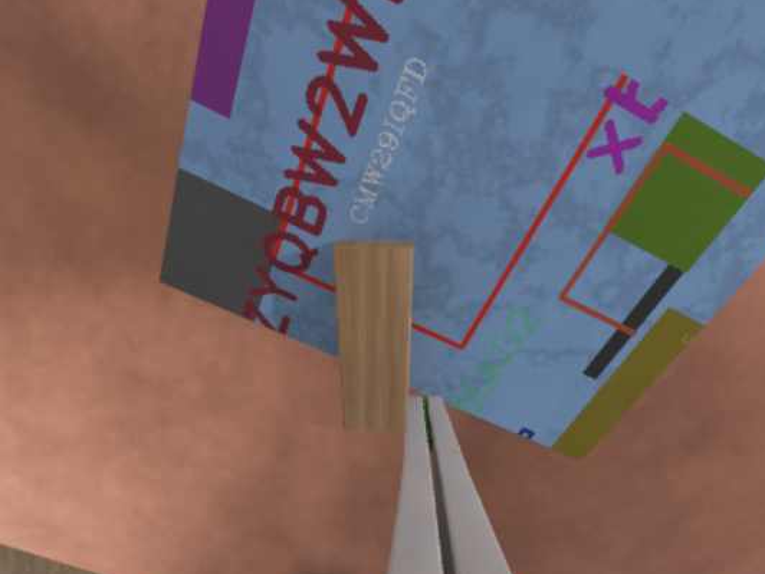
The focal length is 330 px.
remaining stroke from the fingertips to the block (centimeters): 3.8
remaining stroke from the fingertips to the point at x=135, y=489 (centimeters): 7.9
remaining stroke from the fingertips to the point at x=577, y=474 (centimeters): 6.2
